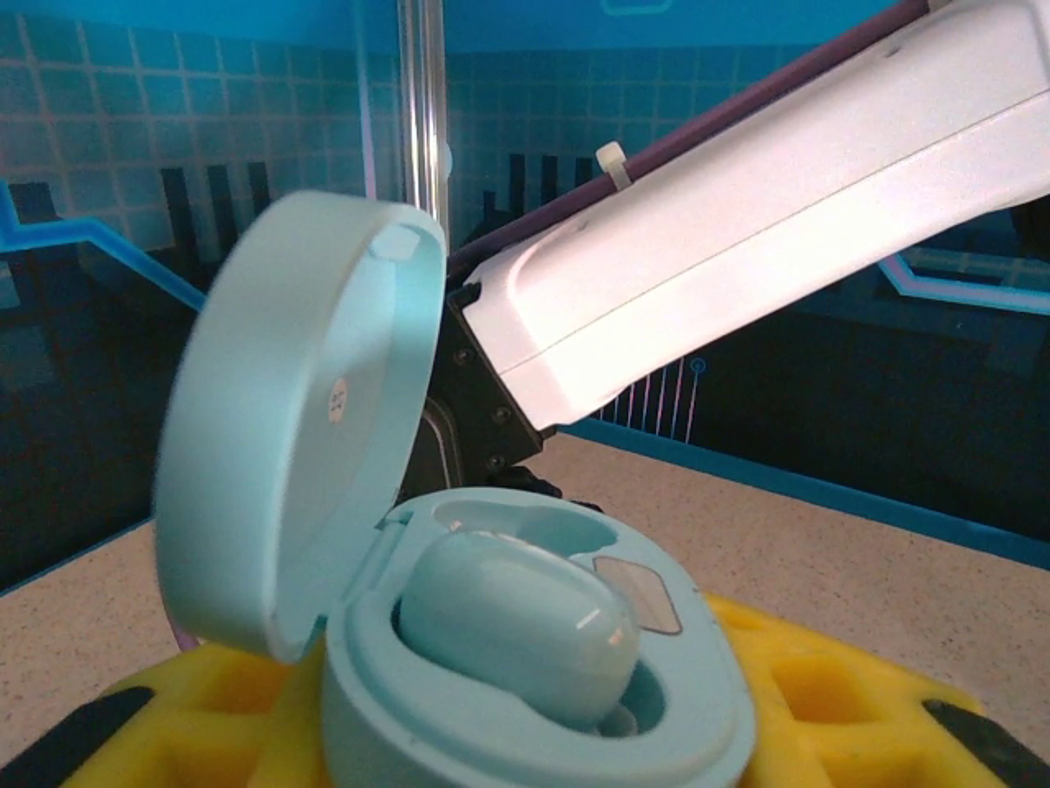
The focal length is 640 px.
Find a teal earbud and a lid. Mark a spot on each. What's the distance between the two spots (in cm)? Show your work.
Teal earbud: pixel (497, 608), depth ≈ 5.2 cm
Lid: pixel (304, 373), depth ≈ 4.4 cm
Gap in the image plane ≈ 2.3 cm
Depth gap = 5.2 − 4.4 = 0.8 cm
Straight-line distance = √(gap in the image plane² + depth gap²) = √(2.3² + 0.8²) = 2.4 cm
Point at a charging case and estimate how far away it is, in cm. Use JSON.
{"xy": [260, 370], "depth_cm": 4.4}
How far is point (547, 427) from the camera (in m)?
0.206
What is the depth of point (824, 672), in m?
0.065
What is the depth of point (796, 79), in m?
0.188
